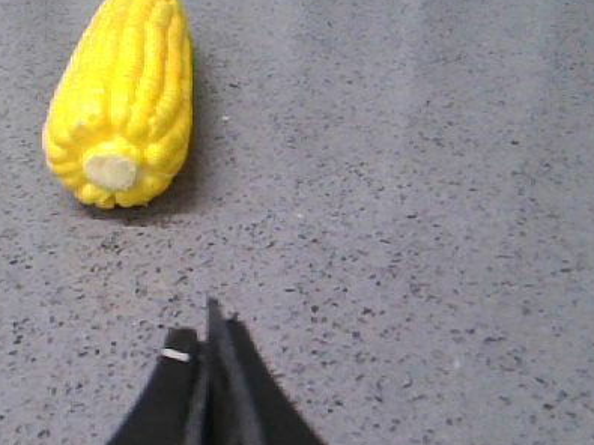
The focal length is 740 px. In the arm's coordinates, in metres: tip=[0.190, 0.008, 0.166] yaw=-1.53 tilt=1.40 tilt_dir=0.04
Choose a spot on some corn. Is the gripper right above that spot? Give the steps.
Corn: at (122, 96)
Spot straight below the gripper: below the image
Offset right in the image ~ -0.028 m
Offset up in the image ~ 0.139 m
Image right, in the arm's axes = (cos(yaw), sin(yaw)) = (cos(-1.53), sin(-1.53)) = (0.041, -0.999)
Image up, in the arm's axes = (-sin(yaw), cos(yaw)) = (0.999, 0.041)
Move = offset right * image right + offset up * image up = -0.028 * (0.041, -0.999) + 0.139 * (0.999, 0.041) = (0.138, 0.034) m
Goal = tip + move = (0.190, 0.008) + (0.138, 0.034) = (0.328, 0.042) m
Length of the move = sqrt(0.138**2 + 0.034**2) = 0.142 m
Lined up (within 0.02 m)? 0.142 >= 0.02, so no
